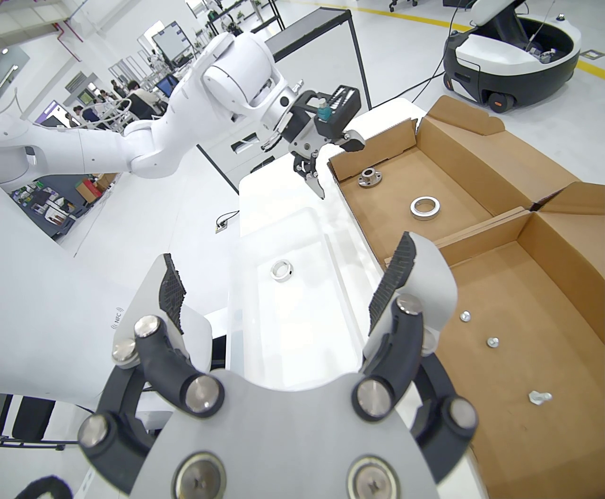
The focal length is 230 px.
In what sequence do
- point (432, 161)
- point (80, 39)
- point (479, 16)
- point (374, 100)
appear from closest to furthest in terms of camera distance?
1. point (432, 161)
2. point (479, 16)
3. point (374, 100)
4. point (80, 39)

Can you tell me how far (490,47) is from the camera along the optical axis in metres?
1.190

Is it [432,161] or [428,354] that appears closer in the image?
[428,354]

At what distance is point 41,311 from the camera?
289 millimetres

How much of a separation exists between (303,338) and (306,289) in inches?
3.63

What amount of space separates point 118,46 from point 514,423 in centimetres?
709.9

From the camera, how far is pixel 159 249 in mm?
2193

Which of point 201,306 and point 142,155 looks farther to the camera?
point 201,306

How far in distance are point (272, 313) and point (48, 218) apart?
4.809 m

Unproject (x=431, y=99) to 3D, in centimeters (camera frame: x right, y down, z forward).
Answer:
(109.8, -110.2, 167.2)

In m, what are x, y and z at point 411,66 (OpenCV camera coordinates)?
(1.171, -1.674, 2.051)

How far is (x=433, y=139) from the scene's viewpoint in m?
0.472

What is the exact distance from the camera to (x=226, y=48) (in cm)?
32.3

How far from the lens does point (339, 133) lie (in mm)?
313

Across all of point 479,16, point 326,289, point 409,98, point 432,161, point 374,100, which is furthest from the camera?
point 374,100

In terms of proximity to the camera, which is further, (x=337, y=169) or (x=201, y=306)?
(x=201, y=306)

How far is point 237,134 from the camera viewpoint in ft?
3.240

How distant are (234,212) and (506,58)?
6.745ft

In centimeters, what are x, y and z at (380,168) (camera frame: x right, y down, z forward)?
(21.9, -17.7, 54.5)

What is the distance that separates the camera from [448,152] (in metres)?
0.438

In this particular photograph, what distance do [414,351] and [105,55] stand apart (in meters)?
7.116

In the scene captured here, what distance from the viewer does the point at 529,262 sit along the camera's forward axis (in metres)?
0.306

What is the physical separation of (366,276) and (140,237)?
2788 millimetres
